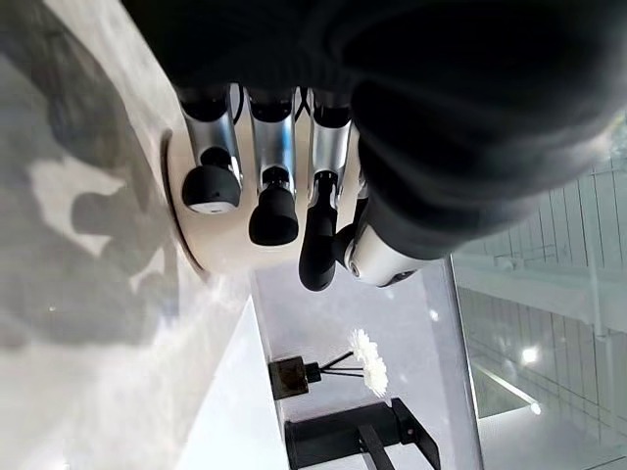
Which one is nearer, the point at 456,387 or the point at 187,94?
the point at 187,94

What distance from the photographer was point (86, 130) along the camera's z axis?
7.6 centimetres

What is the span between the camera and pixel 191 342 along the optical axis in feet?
0.427

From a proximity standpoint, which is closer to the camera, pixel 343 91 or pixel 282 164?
pixel 343 91

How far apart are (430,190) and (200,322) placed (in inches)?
5.11

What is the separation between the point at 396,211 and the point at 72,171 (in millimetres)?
73

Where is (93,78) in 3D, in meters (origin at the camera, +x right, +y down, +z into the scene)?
(-0.063, -0.049, 0.082)

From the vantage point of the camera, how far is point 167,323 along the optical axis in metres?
0.108

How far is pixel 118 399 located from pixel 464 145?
91 mm

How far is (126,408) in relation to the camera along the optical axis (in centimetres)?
7.5

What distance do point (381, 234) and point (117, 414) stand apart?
0.256 feet

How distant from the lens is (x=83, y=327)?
0.063m

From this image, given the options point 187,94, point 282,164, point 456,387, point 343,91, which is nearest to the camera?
point 343,91

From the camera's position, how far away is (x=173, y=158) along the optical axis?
5.33 inches

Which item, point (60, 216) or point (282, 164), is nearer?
point (60, 216)

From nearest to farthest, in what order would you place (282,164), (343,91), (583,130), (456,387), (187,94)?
1. (583,130)
2. (343,91)
3. (187,94)
4. (282,164)
5. (456,387)

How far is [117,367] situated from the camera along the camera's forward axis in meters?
0.073

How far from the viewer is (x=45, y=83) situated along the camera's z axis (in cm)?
6.2

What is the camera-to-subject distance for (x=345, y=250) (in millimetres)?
117

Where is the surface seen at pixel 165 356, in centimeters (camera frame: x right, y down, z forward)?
(-5.2, 3.4, 10.2)

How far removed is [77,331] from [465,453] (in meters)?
0.648

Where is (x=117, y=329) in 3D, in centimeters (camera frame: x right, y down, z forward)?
(-5.1, 1.9, 7.6)

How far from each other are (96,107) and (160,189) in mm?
44
